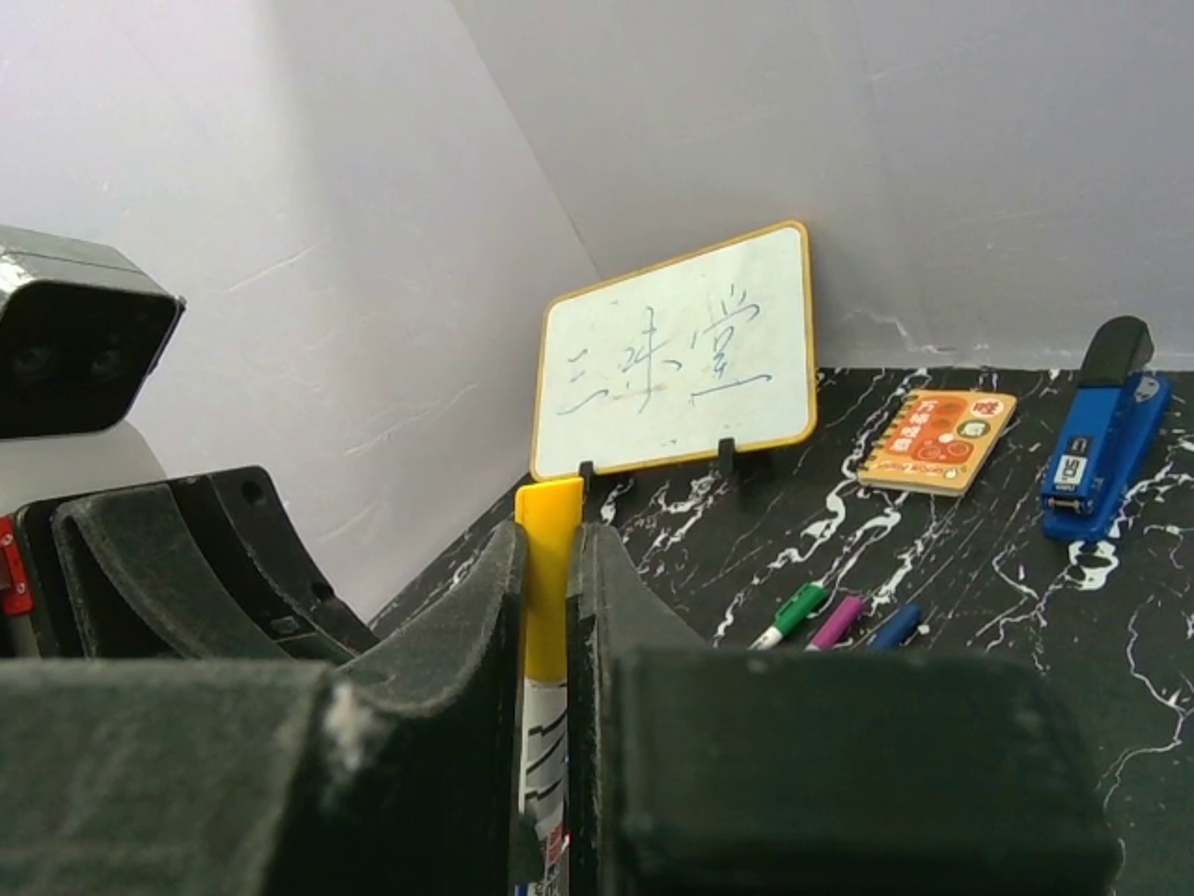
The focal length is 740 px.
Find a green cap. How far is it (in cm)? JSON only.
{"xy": [810, 596], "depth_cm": 46.9}
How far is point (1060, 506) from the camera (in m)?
0.42
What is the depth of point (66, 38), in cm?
57.7
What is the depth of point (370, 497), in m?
0.76
